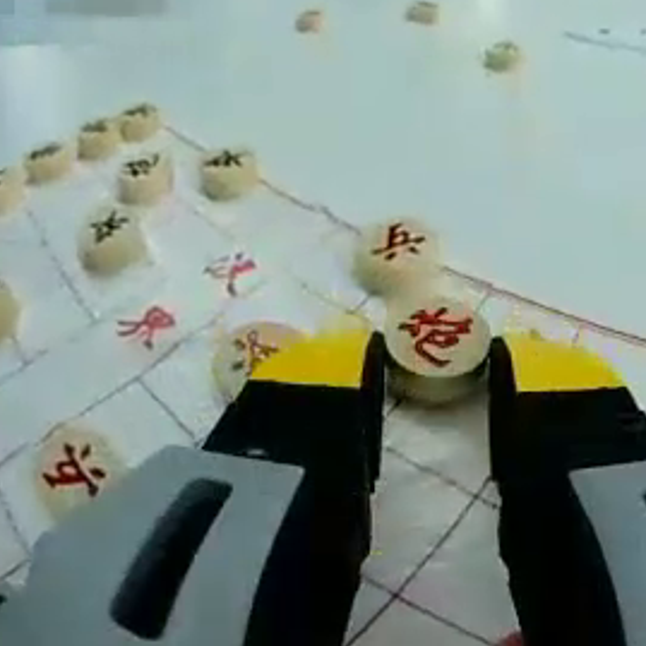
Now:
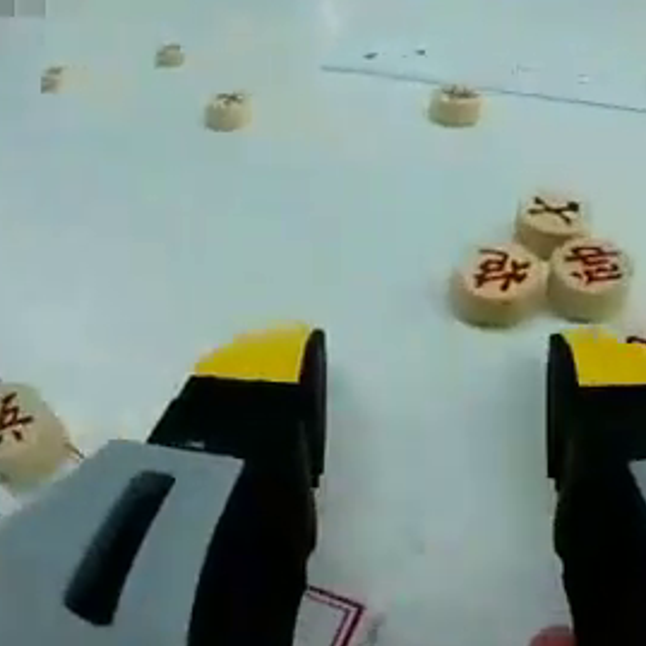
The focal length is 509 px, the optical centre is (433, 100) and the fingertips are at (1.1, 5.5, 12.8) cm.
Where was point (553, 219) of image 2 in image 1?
out of view
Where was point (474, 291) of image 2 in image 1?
out of view
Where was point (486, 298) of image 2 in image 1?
out of view
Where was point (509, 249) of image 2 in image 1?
out of view
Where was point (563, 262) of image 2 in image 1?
out of view
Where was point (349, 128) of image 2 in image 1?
[604, 79]
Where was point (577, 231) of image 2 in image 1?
out of view
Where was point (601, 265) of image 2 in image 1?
out of view
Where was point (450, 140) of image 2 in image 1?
out of view
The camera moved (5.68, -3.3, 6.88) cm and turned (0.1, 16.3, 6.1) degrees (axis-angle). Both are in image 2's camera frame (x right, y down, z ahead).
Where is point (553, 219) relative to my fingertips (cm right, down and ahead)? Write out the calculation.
Match in image 1: out of view, so can't triangulate
Depth by eye ≈ 16.5 cm
Right of the camera ≈ 4.1 cm
Down from the camera ≈ 4.0 cm
From the fingertips = (right, down, depth) − fingertips = (4.1, 4.0, 16.5) − (1.1, 5.5, 12.8) = (3.0, -1.5, 3.7) cm
Would the fingertips close on that exact spot? no
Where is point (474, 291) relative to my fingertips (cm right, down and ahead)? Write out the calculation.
Match in image 1: out of view, so can't triangulate
Depth by eye ≈ 13.6 cm
Right of the camera ≈ 1.2 cm
Down from the camera ≈ 5.4 cm
From the fingertips = (right, down, depth) − fingertips = (1.2, 5.4, 13.6) − (1.1, 5.5, 12.8) = (0.1, -0.1, 0.8) cm
Would the fingertips close on that exact spot? maybe
